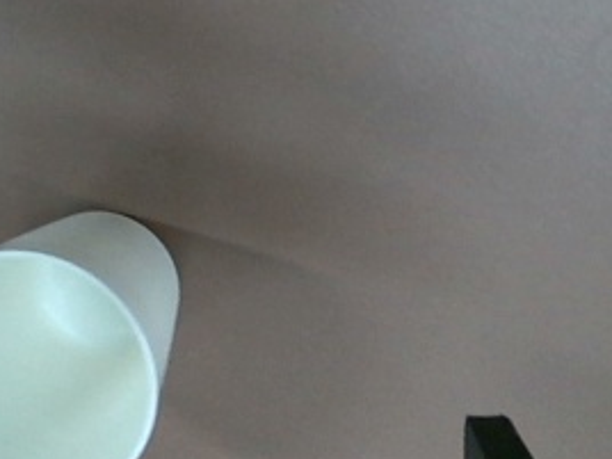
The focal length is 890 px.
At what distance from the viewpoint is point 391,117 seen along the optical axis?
0.299m

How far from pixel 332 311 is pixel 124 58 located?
115 mm

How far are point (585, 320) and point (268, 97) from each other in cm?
13.3

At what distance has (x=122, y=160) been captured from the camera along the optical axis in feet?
1.014

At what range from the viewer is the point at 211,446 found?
33.7 cm

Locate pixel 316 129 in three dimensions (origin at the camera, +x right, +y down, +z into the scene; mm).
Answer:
(3, -35, 302)

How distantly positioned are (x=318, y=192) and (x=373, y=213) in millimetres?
20

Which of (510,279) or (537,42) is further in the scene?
(510,279)

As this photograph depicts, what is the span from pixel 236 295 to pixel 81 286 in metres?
0.057

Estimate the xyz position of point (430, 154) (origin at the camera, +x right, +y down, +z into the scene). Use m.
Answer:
(0.042, -0.026, 0.302)

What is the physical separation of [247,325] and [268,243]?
3.2 cm

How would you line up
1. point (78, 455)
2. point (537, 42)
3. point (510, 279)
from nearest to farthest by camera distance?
point (78, 455), point (537, 42), point (510, 279)

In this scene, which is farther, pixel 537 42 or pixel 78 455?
pixel 537 42

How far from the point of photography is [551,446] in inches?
12.89

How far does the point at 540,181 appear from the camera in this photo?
302mm

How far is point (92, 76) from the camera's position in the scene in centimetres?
30.1

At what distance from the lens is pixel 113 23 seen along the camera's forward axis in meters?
0.296

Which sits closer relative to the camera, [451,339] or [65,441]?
[65,441]

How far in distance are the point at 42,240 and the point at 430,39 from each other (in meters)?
0.140

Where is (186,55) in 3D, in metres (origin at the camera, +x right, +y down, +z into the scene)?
(-0.041, -0.060, 0.298)

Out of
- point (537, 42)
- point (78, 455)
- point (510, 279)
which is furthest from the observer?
point (510, 279)

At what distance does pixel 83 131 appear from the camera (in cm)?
30.7

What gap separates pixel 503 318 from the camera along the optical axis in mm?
316
